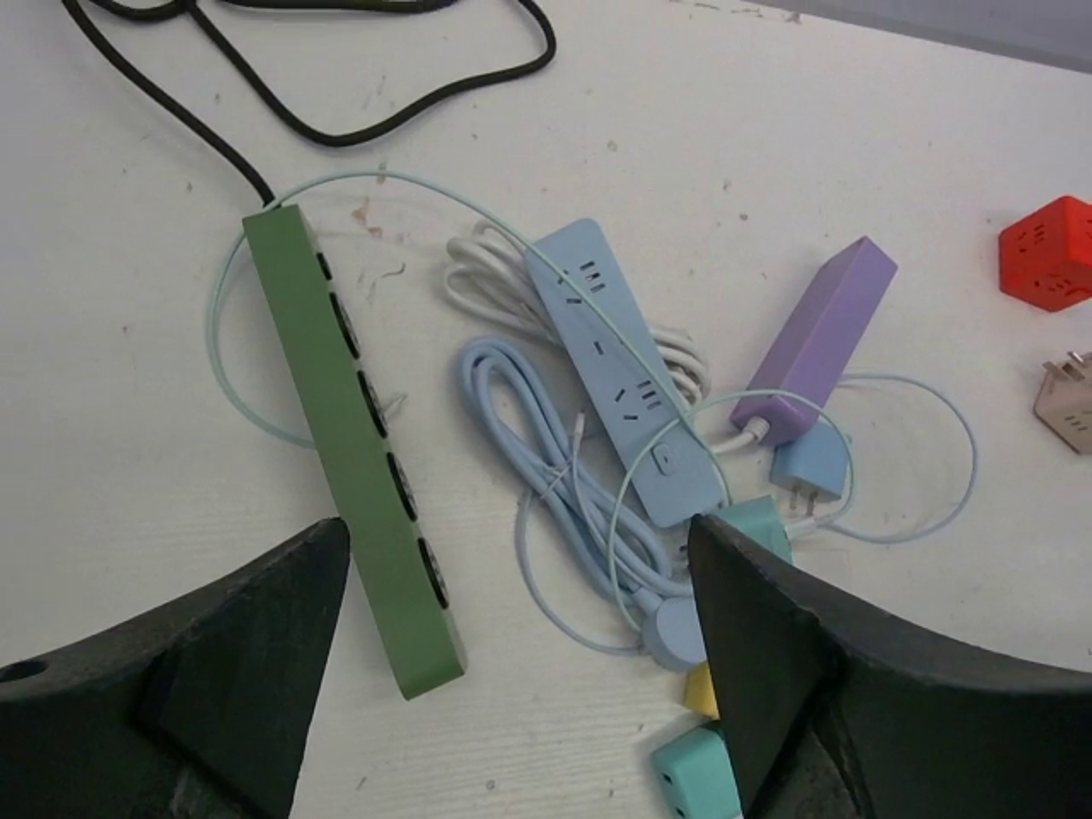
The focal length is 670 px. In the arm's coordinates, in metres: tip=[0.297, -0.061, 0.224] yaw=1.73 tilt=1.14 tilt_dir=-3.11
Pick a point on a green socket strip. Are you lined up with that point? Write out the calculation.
Green socket strip: pixel (396, 563)
Going straight down, the gripper lands at: (434, 568)
Error right in the picture ~ -0.018 m
Error up in the picture ~ 0.001 m
Picture right, in the arm's axes = (cos(yaw), sin(yaw)) = (cos(1.73), sin(1.73)) = (-0.159, 0.987)
Picture up, in the arm's axes = (-sin(yaw), cos(yaw)) = (-0.987, -0.159)
Move = error right * picture right + error up * picture up = -0.018 * (-0.159, 0.987) + 0.001 * (-0.987, -0.159) = (0.002, -0.018) m
New position = tip + move = (0.297, -0.061) + (0.002, -0.018) = (0.299, -0.079) m
Length of the move = sqrt(0.002**2 + (-0.018)**2) = 0.018 m
Lined up (within 0.02 m)? 0.018 < 0.02, so yes
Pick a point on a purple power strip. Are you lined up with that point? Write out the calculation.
Purple power strip: pixel (806, 362)
Going straight down, the gripper lands at: (434, 568)
Error right in the picture ~ 0.214 m
Error up in the picture ~ 0.125 m
Picture right, in the arm's axes = (cos(yaw), sin(yaw)) = (cos(1.73), sin(1.73)) = (-0.159, 0.987)
Picture up, in the arm's axes = (-sin(yaw), cos(yaw)) = (-0.987, -0.159)
Move = error right * picture right + error up * picture up = 0.214 * (-0.159, 0.987) + 0.125 * (-0.987, -0.159) = (-0.157, 0.191) m
New position = tip + move = (0.297, -0.061) + (-0.157, 0.191) = (0.140, 0.130) m
Length of the move = sqrt((-0.157)**2 + 0.191**2) = 0.247 m
Lined up (within 0.02 m)? 0.247 >= 0.02, so no
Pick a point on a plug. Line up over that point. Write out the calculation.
Plug: pixel (809, 468)
Going straight down, the gripper lands at: (434, 568)
Error right in the picture ~ 0.226 m
Error up in the picture ~ 0.065 m
Picture right, in the arm's axes = (cos(yaw), sin(yaw)) = (cos(1.73), sin(1.73)) = (-0.159, 0.987)
Picture up, in the arm's axes = (-sin(yaw), cos(yaw)) = (-0.987, -0.159)
Move = error right * picture right + error up * picture up = 0.226 * (-0.159, 0.987) + 0.065 * (-0.987, -0.159) = (-0.100, 0.213) m
New position = tip + move = (0.297, -0.061) + (-0.100, 0.213) = (0.197, 0.152) m
Length of the move = sqrt((-0.100)**2 + 0.213**2) = 0.235 m
Lined up before the move (within 0.02 m)? 0.235 >= 0.02, so no
